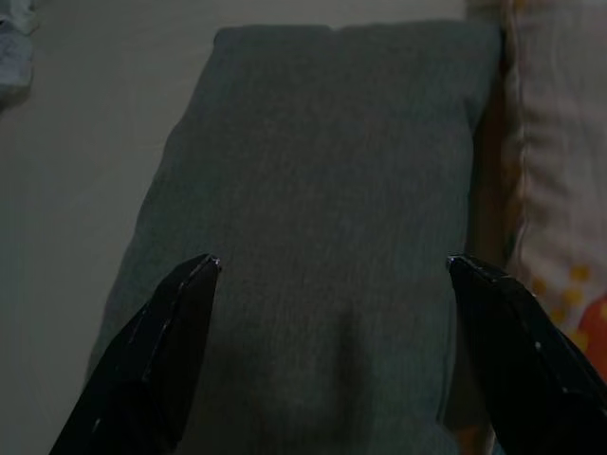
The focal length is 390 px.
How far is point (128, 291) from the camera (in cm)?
24.9
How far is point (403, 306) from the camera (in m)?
0.22
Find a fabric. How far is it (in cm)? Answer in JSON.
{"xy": [315, 170], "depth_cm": 25.1}
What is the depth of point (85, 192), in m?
0.44
